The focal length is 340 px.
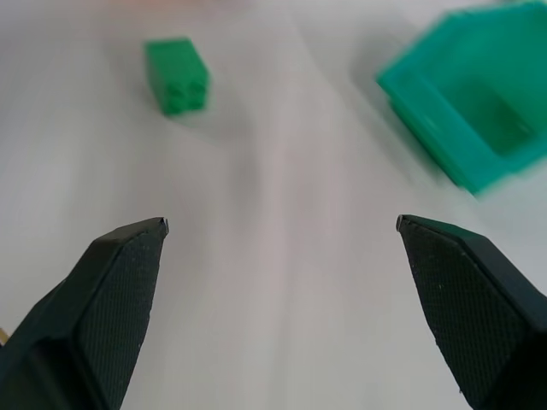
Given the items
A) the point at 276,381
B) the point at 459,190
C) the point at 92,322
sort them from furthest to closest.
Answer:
1. the point at 459,190
2. the point at 276,381
3. the point at 92,322

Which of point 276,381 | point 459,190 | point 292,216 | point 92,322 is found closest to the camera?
point 92,322

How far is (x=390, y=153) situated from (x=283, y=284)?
149mm

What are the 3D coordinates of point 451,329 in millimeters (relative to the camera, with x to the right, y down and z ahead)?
(41, 28, 75)

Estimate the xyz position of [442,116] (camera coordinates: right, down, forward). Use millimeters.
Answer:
(130, -65, 251)

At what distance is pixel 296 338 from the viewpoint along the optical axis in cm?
17.6

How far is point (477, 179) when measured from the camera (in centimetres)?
24.4

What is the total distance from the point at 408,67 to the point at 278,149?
0.123 m

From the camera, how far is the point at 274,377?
0.162m

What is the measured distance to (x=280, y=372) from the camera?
164 mm

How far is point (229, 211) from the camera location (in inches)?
8.07

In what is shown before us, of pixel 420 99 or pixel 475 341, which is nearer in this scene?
pixel 475 341

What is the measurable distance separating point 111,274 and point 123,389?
26 millimetres

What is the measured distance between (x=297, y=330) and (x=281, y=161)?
4.43 inches

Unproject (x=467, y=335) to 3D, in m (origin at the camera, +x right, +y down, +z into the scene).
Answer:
(0.042, 0.028, 0.069)

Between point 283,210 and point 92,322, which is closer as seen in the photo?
point 92,322

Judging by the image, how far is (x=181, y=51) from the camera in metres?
0.213

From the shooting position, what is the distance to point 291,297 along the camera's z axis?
186 millimetres

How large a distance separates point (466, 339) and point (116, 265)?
75mm

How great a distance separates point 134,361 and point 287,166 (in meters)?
0.176

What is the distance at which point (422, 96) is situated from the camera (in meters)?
0.256

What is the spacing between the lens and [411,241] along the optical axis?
0.313 ft

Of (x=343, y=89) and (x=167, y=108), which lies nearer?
(x=167, y=108)
